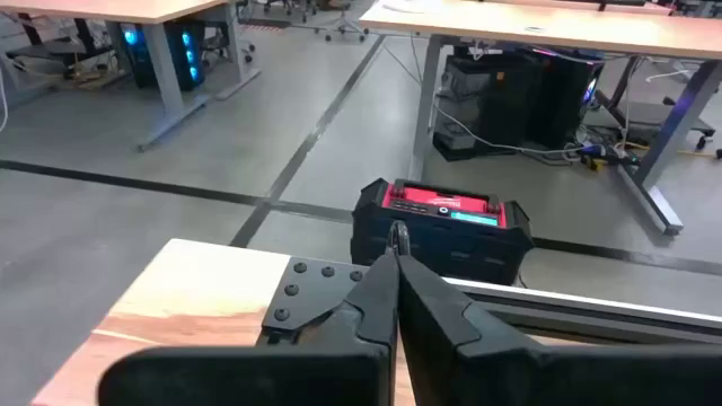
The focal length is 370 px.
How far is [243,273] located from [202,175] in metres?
1.71

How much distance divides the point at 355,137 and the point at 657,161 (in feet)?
5.09

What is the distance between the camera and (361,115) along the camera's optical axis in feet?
8.03

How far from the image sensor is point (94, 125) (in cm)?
221.0

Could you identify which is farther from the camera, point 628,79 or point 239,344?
point 628,79

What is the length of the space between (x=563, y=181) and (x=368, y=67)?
6.577 feet

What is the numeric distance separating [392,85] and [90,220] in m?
2.20

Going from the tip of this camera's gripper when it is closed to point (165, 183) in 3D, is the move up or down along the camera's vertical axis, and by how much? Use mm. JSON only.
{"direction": "up", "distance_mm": 131}

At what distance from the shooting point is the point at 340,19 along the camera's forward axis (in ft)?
14.29

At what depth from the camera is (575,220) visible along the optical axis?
65.46 inches

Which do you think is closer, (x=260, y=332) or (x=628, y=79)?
(x=260, y=332)

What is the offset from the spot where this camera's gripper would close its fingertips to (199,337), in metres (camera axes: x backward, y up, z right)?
(-0.125, -0.066, -0.117)

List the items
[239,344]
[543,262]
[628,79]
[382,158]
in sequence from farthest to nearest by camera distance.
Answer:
[628,79] → [382,158] → [543,262] → [239,344]

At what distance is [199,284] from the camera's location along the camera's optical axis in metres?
0.27

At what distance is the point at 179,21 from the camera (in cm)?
238.3

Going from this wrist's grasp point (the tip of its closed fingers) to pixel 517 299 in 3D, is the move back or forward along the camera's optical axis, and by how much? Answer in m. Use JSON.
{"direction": "forward", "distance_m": 0.146}

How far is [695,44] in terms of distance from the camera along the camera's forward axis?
1249 mm

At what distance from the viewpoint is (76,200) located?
163.3 centimetres

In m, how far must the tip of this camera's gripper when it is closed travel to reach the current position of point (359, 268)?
0.15

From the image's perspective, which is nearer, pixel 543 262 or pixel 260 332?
pixel 260 332

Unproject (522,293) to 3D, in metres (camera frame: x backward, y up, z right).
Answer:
(-0.256, -0.062, 0.112)

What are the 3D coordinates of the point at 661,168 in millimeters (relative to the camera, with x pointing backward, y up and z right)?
(-1774, 186, 1459)

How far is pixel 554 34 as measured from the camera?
1291mm

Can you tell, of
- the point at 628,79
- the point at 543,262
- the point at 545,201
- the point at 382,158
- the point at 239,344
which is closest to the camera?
the point at 239,344

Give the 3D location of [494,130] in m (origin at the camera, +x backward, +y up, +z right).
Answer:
(-2.008, 0.419, 0.717)

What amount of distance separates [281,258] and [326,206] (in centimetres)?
136.9

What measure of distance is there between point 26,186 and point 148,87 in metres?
1.28
